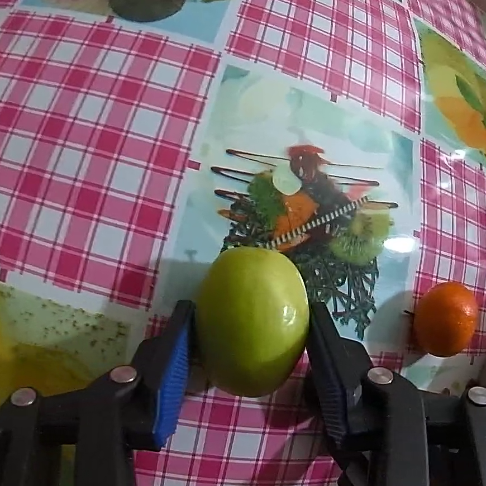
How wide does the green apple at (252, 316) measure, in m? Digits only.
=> 0.036
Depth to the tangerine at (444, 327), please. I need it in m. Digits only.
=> 0.129
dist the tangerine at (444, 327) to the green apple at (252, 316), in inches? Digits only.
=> 3.7
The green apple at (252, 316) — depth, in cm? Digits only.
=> 9.8
